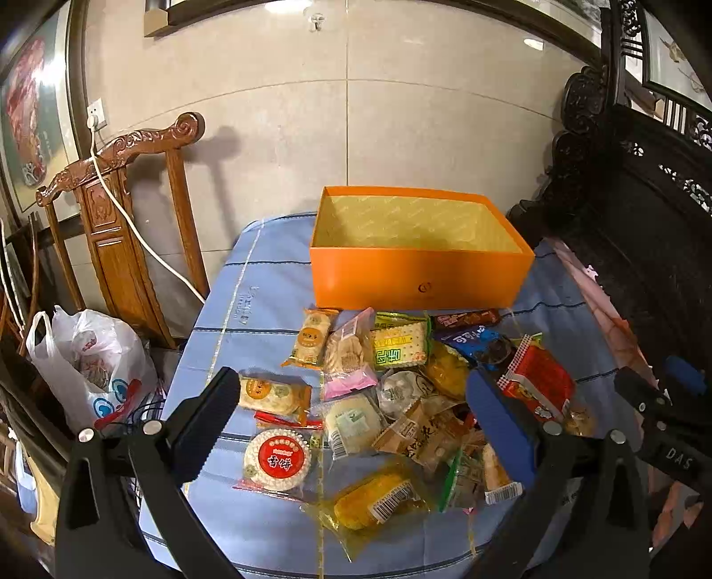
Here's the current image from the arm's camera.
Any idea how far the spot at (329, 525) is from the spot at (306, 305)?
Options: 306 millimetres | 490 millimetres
306 millimetres
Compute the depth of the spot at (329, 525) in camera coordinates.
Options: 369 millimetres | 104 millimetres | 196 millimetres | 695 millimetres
196 millimetres
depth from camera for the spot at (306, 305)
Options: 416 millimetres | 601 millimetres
416 millimetres
